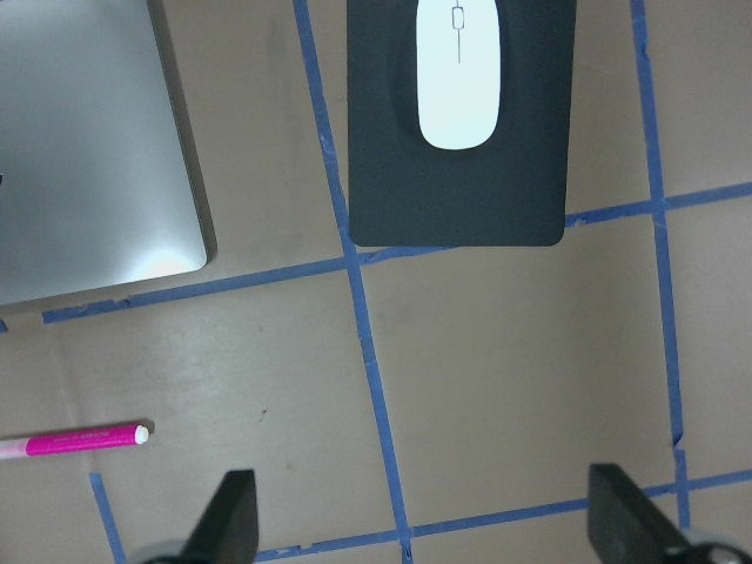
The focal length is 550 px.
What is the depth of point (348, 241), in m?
0.42
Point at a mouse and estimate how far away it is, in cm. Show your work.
Location: (458, 35)
Endpoints: (417, 75), (499, 75)
Size in pixels = 499 − 417 = 82 px
True size ≈ 5.8 cm
Depth = focal length × true size / size in pixels = 550 × 5.8 / 82 = 38.9 cm
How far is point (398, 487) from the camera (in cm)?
46.1
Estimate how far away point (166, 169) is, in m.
0.41
